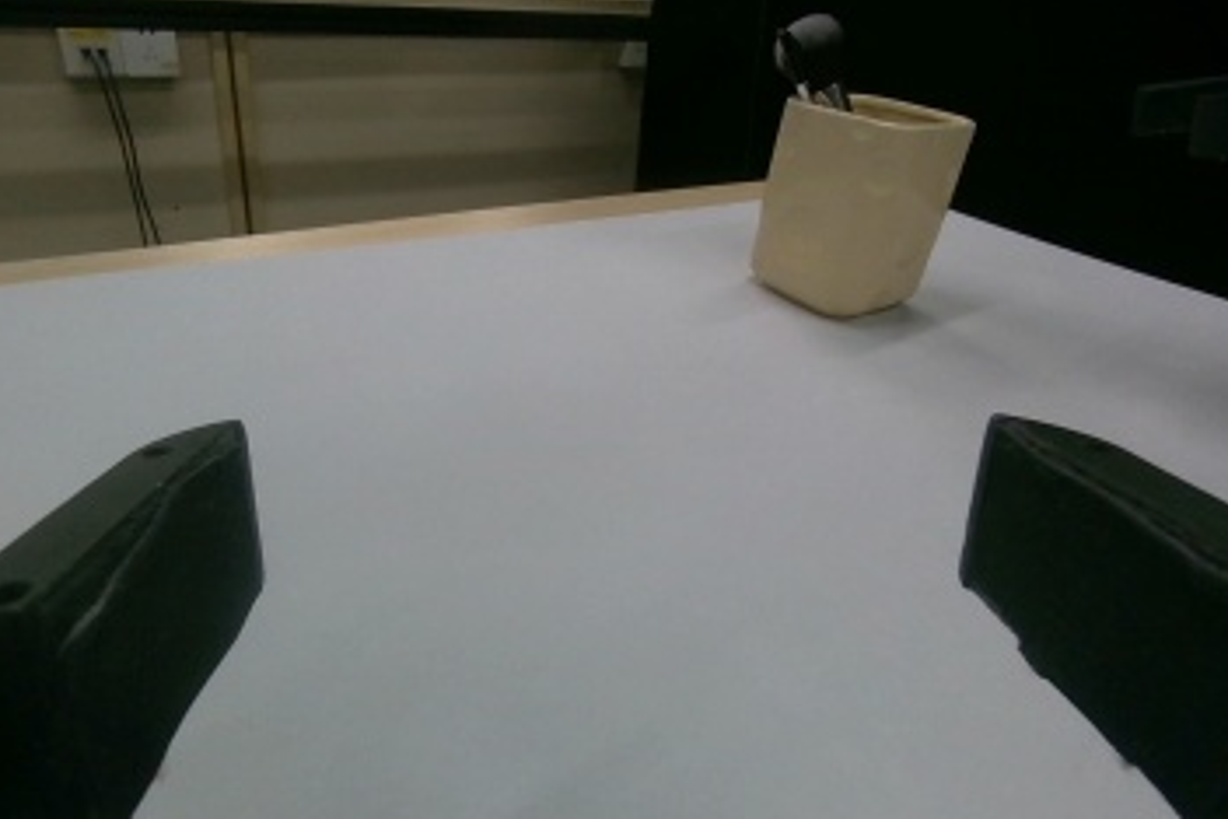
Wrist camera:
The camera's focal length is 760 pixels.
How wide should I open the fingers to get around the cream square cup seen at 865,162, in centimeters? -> 9.8 centimeters
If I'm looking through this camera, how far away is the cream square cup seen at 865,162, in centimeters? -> 38.7 centimeters
